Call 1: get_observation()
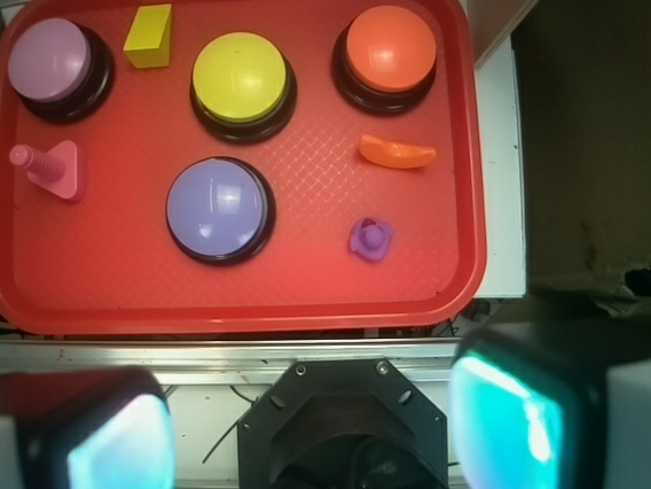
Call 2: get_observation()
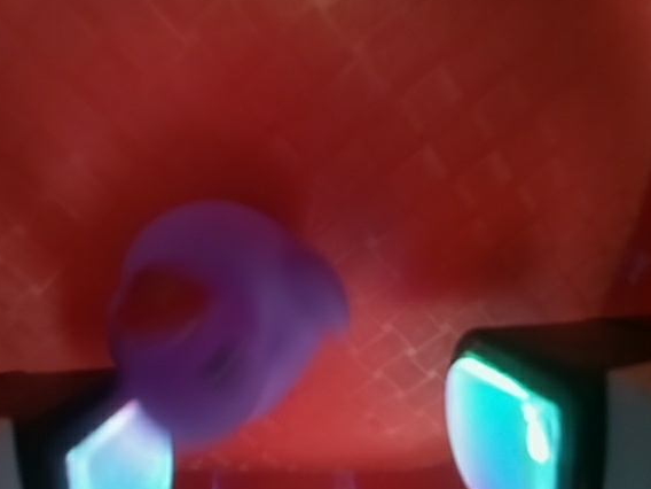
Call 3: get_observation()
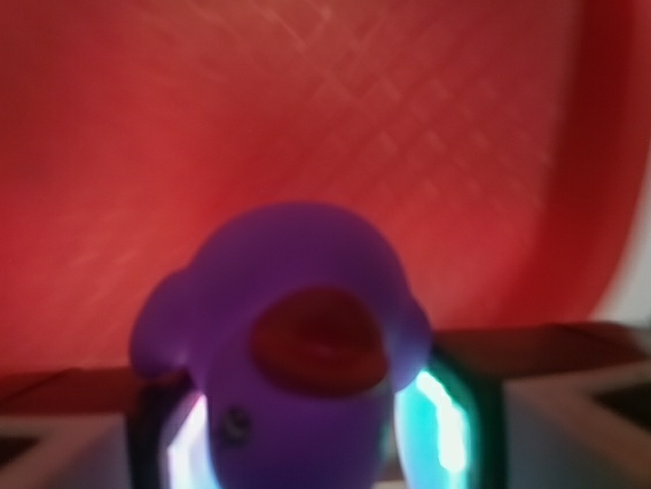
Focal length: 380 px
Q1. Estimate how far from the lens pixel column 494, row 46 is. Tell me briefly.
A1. Roughly 9.1 centimeters from the viewpoint.

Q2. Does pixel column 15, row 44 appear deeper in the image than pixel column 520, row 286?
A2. No

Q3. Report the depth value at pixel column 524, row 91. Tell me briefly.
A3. It's 9.6 centimeters away.

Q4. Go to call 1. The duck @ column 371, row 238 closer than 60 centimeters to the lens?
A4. Yes

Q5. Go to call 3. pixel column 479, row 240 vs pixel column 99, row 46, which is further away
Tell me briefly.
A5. Looks like pixel column 479, row 240.

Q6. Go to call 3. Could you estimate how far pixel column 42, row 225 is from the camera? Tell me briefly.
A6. Estimated at 9.3 centimeters.

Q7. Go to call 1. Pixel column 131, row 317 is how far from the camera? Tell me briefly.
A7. That's 28.4 centimeters.

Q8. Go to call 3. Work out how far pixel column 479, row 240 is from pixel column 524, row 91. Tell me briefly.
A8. Best guess: 4.1 centimeters.

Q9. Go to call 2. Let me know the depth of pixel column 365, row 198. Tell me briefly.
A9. Depth: 6.3 centimeters.

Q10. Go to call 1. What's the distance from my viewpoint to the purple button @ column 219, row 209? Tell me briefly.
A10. Approximately 28.1 centimeters.

